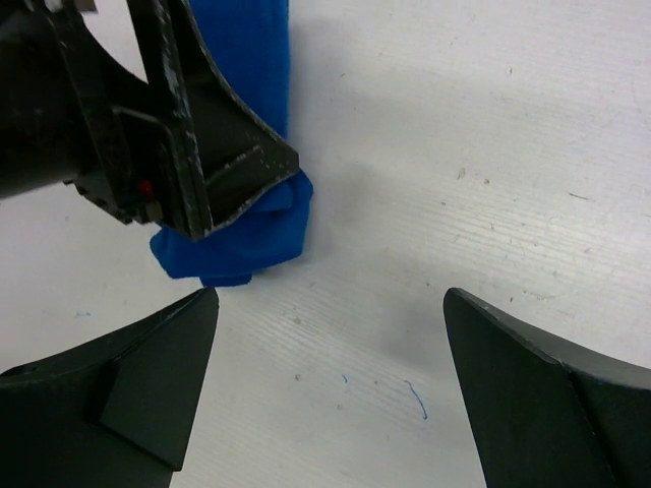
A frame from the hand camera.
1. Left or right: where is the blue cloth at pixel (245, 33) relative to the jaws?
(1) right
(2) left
(2)
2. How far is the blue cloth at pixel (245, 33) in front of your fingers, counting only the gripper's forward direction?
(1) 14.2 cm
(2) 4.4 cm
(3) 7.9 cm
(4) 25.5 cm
(1)
